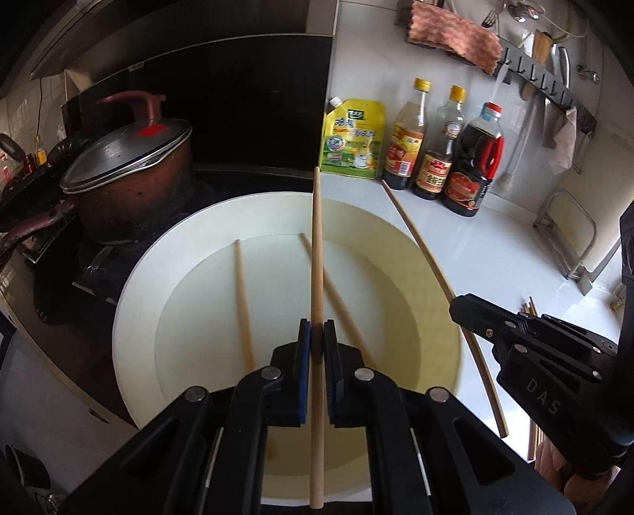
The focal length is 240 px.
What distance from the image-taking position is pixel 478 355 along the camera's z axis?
0.407ft

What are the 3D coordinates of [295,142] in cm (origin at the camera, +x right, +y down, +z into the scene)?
(-4.2, -24.3, 43.1)

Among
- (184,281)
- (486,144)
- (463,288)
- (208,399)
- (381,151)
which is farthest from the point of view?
(381,151)

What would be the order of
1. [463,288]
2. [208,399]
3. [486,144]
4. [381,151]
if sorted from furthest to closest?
[381,151], [486,144], [463,288], [208,399]

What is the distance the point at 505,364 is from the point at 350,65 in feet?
1.753

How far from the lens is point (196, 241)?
0.245m

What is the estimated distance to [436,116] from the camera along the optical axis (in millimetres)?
364

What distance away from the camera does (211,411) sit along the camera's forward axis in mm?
60

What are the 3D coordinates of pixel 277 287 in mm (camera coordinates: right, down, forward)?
(-41, 22, 249)

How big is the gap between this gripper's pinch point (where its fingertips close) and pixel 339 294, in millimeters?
123

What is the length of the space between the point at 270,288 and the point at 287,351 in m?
0.157

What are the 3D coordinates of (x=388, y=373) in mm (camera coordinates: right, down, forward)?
(65, 96, 195)

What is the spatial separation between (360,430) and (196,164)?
0.578 metres

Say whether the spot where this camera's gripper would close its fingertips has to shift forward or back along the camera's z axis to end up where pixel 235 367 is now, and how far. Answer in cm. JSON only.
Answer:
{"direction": "forward", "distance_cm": 5.5}

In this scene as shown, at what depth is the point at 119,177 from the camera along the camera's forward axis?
0.165m

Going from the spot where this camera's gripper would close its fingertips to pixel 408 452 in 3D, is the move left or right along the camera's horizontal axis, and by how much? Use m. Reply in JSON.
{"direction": "right", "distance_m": 0.022}

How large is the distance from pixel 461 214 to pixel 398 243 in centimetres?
31.7

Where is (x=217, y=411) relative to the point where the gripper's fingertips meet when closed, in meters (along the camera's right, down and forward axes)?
(-0.031, 0.011, -0.068)

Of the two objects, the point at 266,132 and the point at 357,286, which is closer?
the point at 357,286

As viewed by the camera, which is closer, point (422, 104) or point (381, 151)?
point (422, 104)

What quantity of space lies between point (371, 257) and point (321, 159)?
11.52 inches

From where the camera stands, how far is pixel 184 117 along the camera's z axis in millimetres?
397

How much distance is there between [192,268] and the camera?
0.824 feet

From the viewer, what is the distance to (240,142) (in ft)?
1.444

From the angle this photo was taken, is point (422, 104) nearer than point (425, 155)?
Yes

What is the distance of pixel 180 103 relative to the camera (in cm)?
37.2

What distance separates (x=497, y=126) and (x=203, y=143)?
0.624 metres
